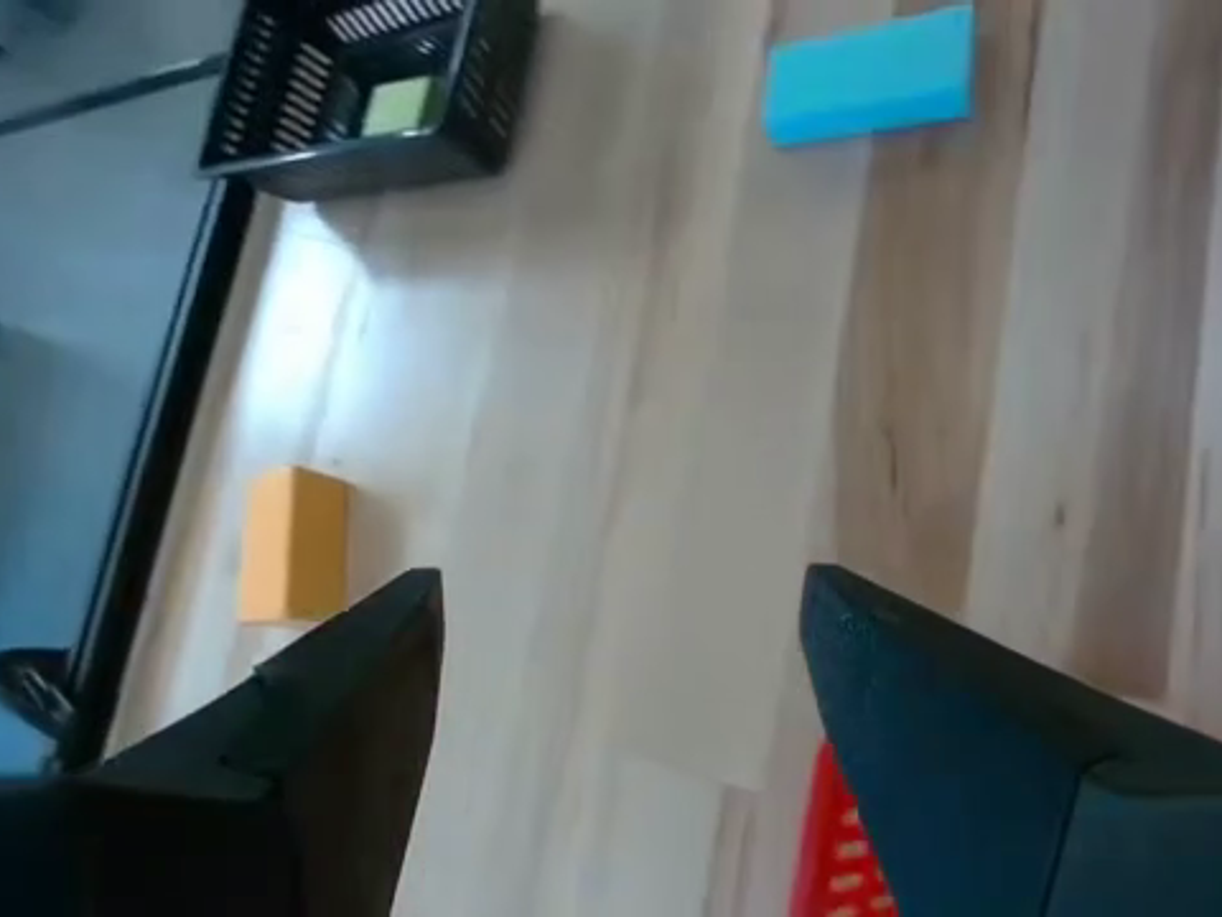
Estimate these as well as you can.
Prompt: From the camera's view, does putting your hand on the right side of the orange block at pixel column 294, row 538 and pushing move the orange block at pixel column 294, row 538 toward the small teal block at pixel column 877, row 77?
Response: no

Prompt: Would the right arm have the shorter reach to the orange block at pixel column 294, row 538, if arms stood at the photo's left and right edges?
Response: no

